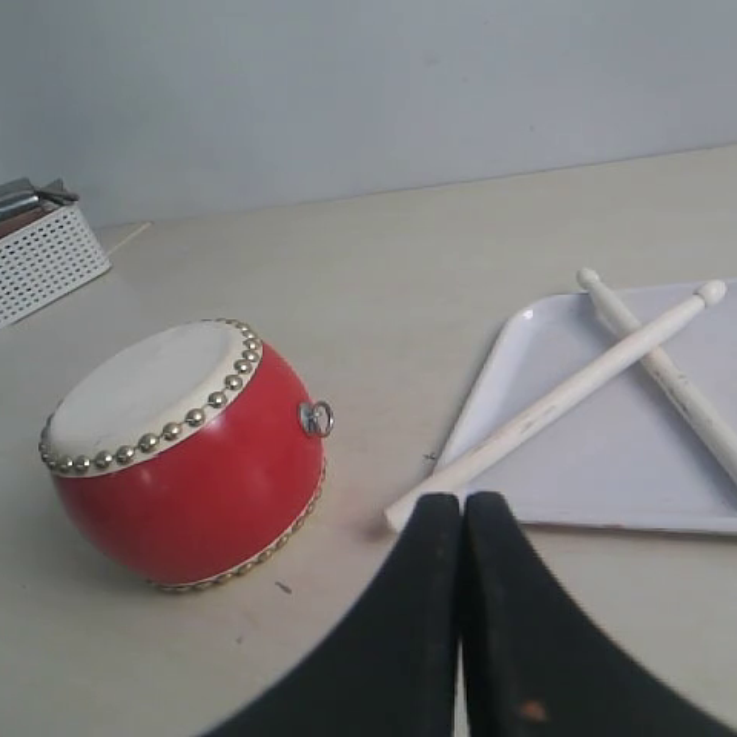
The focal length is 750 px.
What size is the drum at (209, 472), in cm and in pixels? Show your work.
True size ≈ 14.5 cm
Edges: (101, 364), (280, 544)
Apparent size = sqrt((280 - 101)^2 + (544 - 364)^2) = 254 px
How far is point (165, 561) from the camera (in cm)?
39.2
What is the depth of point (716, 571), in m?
0.320
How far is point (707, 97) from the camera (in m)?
0.626
